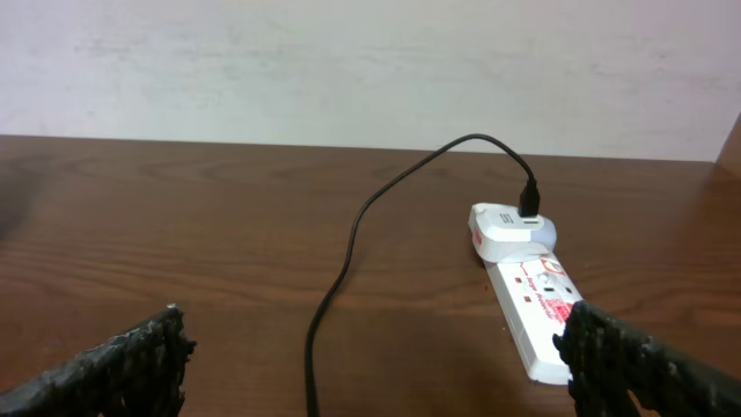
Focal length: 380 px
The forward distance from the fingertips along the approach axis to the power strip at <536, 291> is 17.6 centimetres.
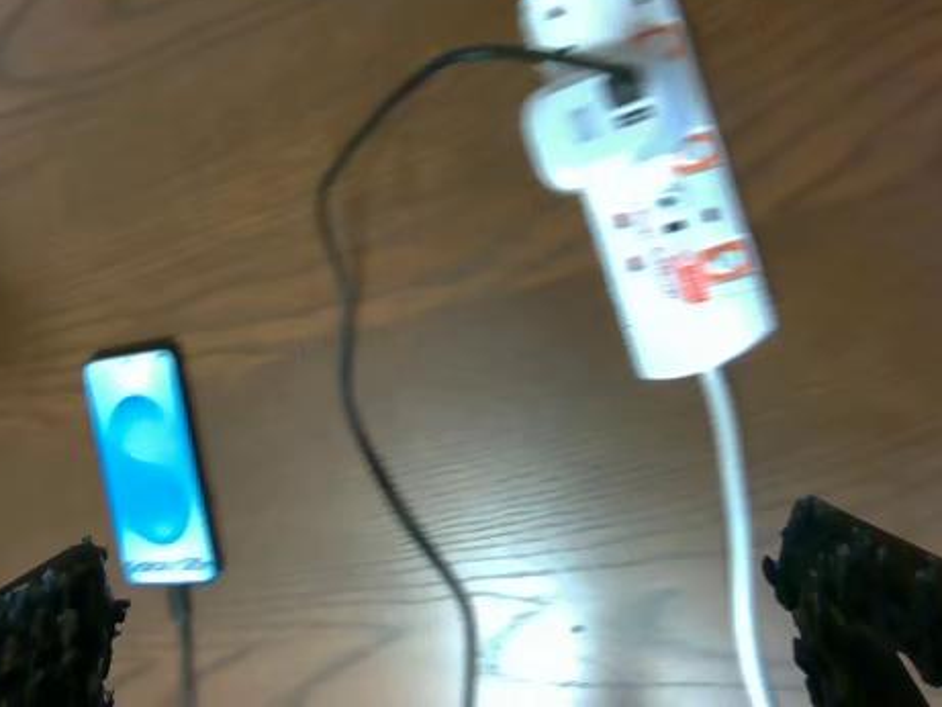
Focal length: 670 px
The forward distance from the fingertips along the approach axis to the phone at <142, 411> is 29.9 centimetres.
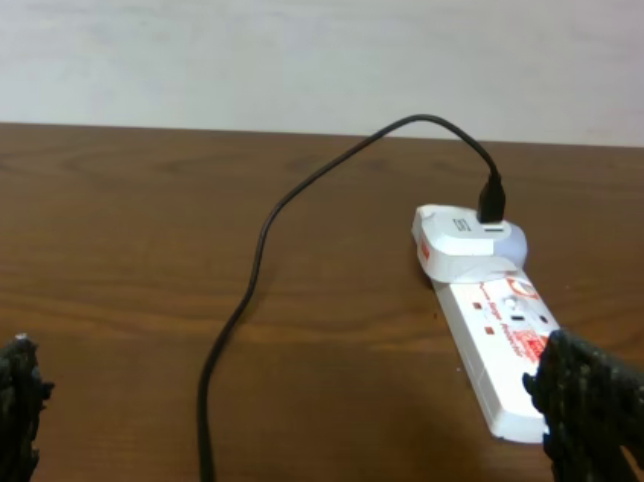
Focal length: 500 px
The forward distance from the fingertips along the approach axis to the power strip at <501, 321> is 17.5 centimetres.
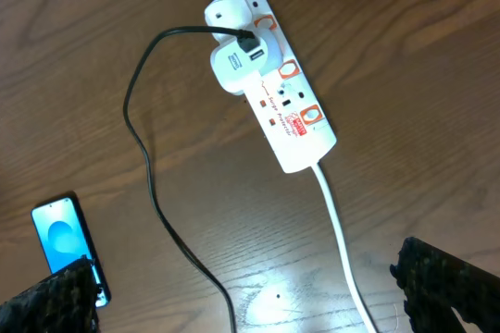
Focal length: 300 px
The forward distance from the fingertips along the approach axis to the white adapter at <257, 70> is 22.7 centimetres.
